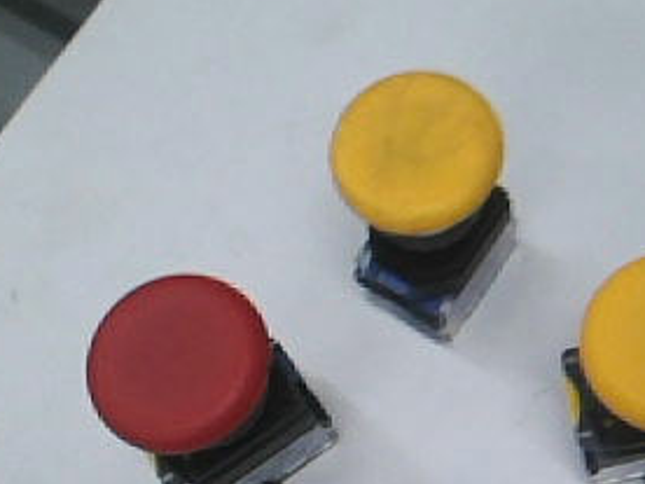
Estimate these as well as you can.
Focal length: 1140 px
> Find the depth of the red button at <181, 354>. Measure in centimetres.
The red button at <181, 354> sits about 23.8 cm away.
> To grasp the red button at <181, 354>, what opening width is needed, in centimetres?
Around 3.8 cm, I'd say.
